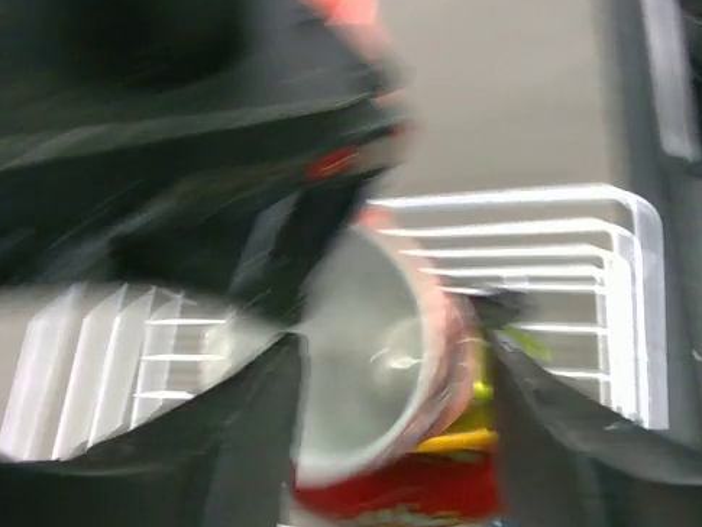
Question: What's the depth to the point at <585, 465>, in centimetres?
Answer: 6.9 cm

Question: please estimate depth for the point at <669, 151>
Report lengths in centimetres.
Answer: 41.2 cm

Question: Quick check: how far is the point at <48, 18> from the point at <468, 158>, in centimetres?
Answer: 42.5 cm

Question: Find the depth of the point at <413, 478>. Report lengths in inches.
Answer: 12.2 in

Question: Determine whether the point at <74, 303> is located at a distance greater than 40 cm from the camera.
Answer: yes

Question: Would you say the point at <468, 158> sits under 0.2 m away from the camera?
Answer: no

